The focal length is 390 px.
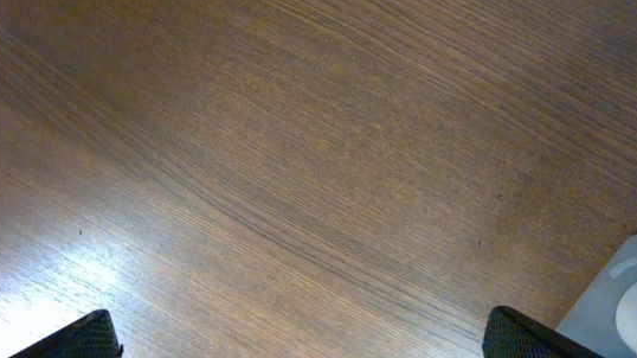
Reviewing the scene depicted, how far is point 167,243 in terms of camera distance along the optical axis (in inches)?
12.78

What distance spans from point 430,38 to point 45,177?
34.0 cm

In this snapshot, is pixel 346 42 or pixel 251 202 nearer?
pixel 346 42

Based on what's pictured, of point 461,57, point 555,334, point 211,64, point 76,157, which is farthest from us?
point 76,157

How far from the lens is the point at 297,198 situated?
306 mm

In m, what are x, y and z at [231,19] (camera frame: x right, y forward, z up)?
(-0.067, 0.295, 0.121)

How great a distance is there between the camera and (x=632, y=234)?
0.922 feet

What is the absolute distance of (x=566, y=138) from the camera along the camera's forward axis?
278mm

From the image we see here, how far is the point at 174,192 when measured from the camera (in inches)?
12.50

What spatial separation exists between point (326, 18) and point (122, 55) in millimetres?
166

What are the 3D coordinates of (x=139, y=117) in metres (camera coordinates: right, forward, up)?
(-0.148, 0.313, 0.050)

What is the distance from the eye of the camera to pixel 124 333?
1.122 ft

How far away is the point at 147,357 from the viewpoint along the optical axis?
13.48 inches

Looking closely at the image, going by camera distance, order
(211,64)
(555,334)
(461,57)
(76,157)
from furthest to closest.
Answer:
(76,157) > (211,64) > (461,57) > (555,334)

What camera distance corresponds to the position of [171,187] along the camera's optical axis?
31.8cm

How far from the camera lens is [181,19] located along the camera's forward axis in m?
0.299

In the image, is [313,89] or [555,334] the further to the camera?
[313,89]

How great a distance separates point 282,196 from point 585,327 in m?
0.252

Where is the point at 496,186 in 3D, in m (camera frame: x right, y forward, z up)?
(0.132, 0.288, -0.006)

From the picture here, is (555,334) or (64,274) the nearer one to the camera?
(555,334)

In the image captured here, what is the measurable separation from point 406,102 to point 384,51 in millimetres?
40

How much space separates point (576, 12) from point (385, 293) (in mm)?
241

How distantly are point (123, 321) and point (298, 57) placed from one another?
0.280 m
